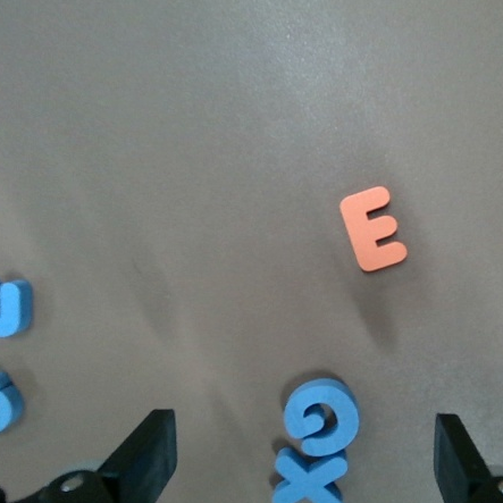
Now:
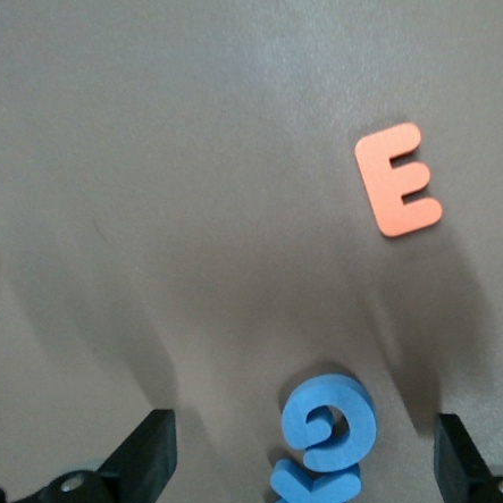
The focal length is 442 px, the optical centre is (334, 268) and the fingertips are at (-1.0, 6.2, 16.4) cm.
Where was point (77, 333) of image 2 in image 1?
[117, 349]
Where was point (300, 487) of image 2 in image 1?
[299, 469]
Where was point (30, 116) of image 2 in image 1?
[81, 176]
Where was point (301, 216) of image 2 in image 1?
[298, 254]
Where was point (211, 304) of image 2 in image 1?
[226, 324]
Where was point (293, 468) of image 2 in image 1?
[293, 454]
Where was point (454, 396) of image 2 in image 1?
[420, 394]
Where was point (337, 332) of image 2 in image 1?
[327, 344]
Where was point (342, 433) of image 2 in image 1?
[332, 425]
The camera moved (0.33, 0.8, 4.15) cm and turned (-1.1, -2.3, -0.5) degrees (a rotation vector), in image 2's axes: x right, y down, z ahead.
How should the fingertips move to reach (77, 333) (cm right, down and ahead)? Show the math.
In image 1: (117, 349)
Lens distortion: small
Without the rotation = (117, 349) rotated by (1.1, 2.3, 0.5) degrees = (139, 337)
Parallax in x = 139 - 77 = 62 px
Pixels from centre = 139 - 334 = -195 px
Depth = (focal length * move right - pixels from centre * move ahead) / parallax = (442 * 0.33 - (-195) * 4.15) / 62 = (145.86 - (-809.25)) / 62 = 955.11 / 62 = 15.4 cm
Right of the camera = (x - centre x) * depth / focal length = (77 - 334) * 15.4 / 442 = -9.0 cm
Down from the camera = (y - centre y) * depth / focal length = (333 - 268) * 15.4 / 442 = 2.3 cm
Offset = (right, down, depth) - fingertips = (-9.0, 2.3, 15.4) - (-1.0, 6.2, 16.4) = (-8.0, -3.9, -1.0) cm
Is that point where the fingertips would close? no
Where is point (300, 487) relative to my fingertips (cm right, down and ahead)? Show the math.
In image 1: (299, 469)
Lens distortion: small
Without the rotation = (299, 469) rotated by (1.1, 2.3, 0.5) degrees = (315, 458)
Parallax in y = 458 - 487 = -29 px
Pixels from centre = 458 - 268 = 190 px
Depth = (focal length * move down - pixels from centre * move ahead) / parallax = (442 * 0.8 - 190 * 4.15) / (-29) = (353.6 - 788.5) / (-29) = -434.9 / (-29) = 15.0 cm
Right of the camera = (x - centre x) * depth / focal length = (300 - 334) * 15.0 / 442 = -1.2 cm
Down from the camera = (y - centre y) * depth / focal length = (487 - 268) * 15.0 / 442 = 7.4 cm
Offset = (right, down, depth) - fingertips = (-1.2, 7.4, 15.0) - (-1.0, 6.2, 16.4) = (-0.2, 1.2, -1.4) cm
Is that point where the fingertips would close? maybe
